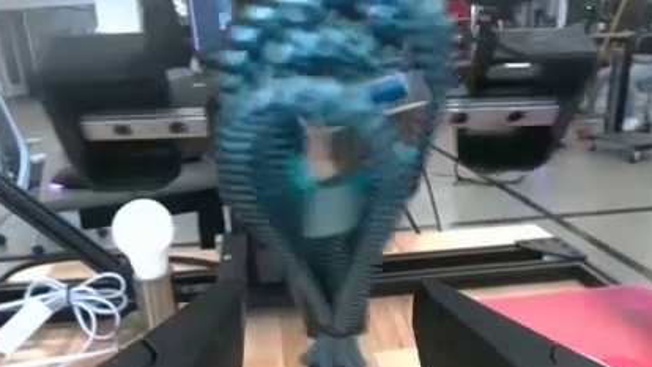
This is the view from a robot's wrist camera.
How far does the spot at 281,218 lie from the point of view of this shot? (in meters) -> 0.095m
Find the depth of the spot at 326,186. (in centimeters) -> 9.2cm
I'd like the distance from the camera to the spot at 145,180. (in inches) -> 7.7in
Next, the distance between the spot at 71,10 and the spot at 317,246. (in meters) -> 4.749m
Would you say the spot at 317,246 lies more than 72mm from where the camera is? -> Yes
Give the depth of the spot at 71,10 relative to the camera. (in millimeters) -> 4117mm
